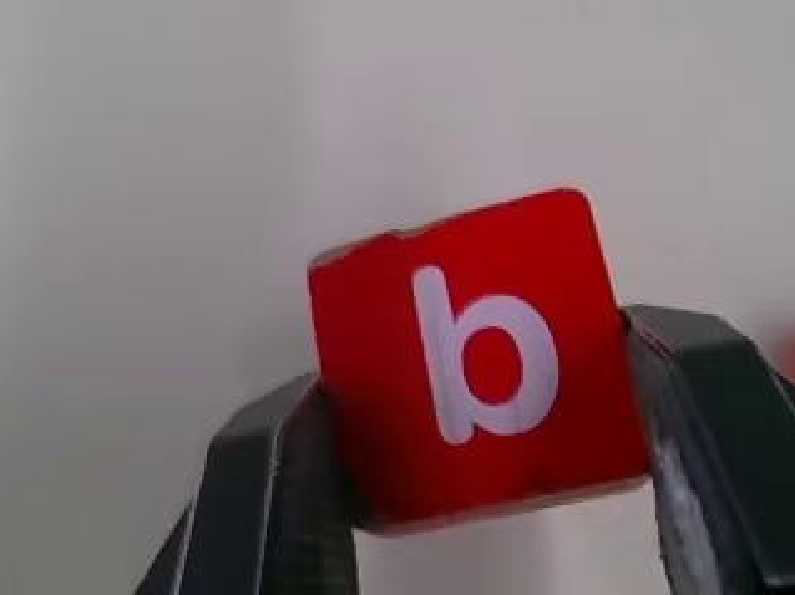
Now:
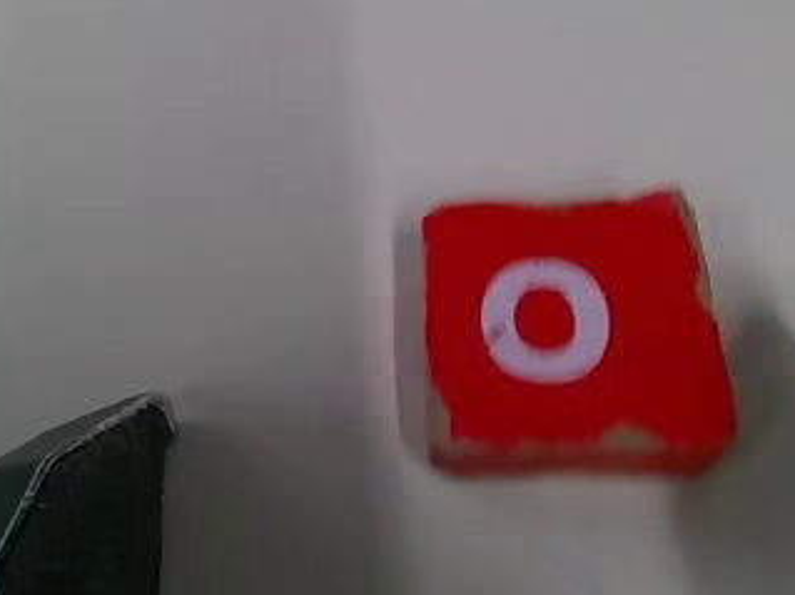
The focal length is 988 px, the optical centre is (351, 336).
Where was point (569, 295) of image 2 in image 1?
moved
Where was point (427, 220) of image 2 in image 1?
moved
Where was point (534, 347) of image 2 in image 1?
moved
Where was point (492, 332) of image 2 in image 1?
moved
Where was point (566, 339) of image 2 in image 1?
moved
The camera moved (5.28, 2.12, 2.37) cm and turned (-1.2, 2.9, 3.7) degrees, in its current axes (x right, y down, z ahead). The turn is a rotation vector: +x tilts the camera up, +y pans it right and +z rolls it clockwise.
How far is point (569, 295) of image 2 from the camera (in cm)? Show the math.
Match in image 1: it moved, so can't triangulate
Estimated depth ≈ 10.4 cm
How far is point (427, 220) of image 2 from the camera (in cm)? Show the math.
Match in image 1: it moved, so can't triangulate
Estimated depth ≈ 11.0 cm
